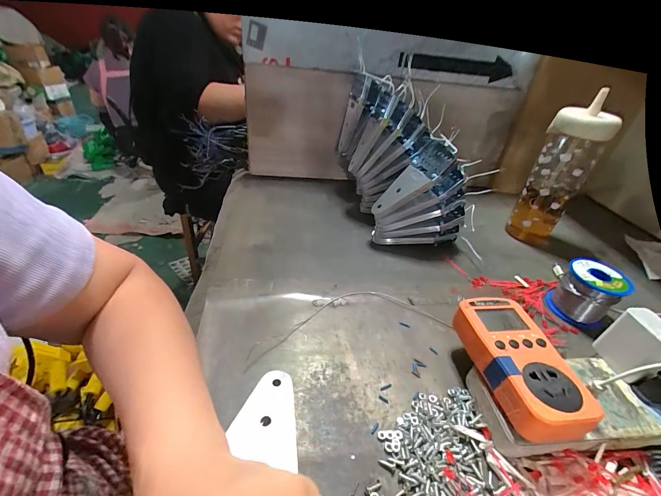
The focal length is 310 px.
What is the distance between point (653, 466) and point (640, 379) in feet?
0.229

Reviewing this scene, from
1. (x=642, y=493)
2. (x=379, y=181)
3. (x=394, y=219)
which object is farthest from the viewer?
(x=379, y=181)

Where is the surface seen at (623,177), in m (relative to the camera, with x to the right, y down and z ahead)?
(0.616, -0.148, 0.651)

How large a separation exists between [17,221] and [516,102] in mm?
728

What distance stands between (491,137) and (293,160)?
39.9cm

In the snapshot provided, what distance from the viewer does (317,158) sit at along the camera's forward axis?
2.017 ft

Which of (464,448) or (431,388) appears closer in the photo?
(464,448)

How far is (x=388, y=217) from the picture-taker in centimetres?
46.6

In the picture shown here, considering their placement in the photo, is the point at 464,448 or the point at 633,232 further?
the point at 633,232

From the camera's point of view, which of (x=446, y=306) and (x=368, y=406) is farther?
(x=446, y=306)

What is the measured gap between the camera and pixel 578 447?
0.253 m

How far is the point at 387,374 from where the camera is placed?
316 mm

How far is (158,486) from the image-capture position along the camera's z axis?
14.4 centimetres

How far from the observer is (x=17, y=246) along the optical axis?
181mm

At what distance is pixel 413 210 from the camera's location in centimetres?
45.4

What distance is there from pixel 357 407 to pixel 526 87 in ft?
2.081

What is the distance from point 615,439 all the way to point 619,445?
1.4 cm

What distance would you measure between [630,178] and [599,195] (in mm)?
58

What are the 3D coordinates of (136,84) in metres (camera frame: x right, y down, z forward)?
(-0.566, -0.477, 0.905)

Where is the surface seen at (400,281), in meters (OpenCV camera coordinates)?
(0.097, 0.047, 0.431)

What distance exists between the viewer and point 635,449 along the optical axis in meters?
0.269

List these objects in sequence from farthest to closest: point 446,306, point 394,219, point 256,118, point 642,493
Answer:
point 256,118, point 394,219, point 446,306, point 642,493

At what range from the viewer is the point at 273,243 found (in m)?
0.463
